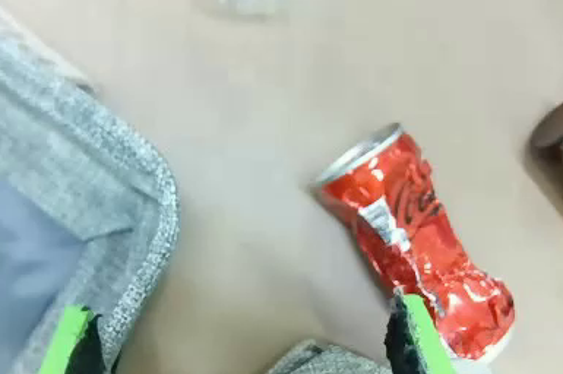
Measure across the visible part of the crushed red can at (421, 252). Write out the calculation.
Physical span ≈ 4.5 cm
Edges: (379, 283), (454, 229)
Span in the image = √((454 − 379)² + (283 − 229)²) = 92 px
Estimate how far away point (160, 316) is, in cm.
25.4
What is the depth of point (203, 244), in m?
0.26
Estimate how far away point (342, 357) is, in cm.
23.9
